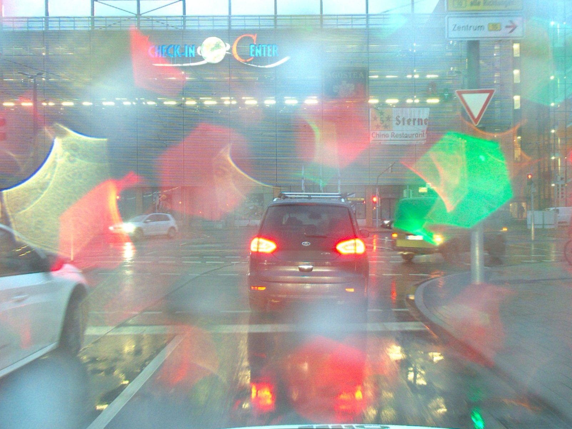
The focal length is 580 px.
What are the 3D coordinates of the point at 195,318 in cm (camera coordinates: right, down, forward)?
(-123, 135, 792)

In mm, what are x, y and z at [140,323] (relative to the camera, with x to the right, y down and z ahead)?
(-1992, 1428, 8036)

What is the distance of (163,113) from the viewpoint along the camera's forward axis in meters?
67.5

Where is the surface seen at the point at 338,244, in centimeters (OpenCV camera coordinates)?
(72, 40, 797)

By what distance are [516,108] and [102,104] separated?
62407 mm

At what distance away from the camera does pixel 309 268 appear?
7912mm

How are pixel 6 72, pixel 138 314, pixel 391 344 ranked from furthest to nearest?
pixel 6 72
pixel 138 314
pixel 391 344

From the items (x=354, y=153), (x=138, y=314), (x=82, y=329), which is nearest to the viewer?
(x=82, y=329)

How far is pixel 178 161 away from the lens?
67396 millimetres

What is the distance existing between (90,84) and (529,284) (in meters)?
64.7

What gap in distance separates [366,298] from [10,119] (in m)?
8.07

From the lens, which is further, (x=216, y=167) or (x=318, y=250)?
(x=216, y=167)

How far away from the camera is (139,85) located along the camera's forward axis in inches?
2670

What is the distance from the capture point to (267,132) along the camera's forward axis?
6696 cm

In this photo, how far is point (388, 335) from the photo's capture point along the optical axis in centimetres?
775

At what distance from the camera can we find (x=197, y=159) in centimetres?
6740

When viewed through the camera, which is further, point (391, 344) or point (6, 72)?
point (6, 72)

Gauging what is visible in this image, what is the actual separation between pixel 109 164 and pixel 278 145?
64.7ft

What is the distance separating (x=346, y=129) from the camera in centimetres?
6647

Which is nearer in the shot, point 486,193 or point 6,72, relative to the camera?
point 6,72

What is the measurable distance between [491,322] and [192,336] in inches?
160

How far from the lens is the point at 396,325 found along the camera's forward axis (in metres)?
7.92

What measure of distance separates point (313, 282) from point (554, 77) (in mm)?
7297
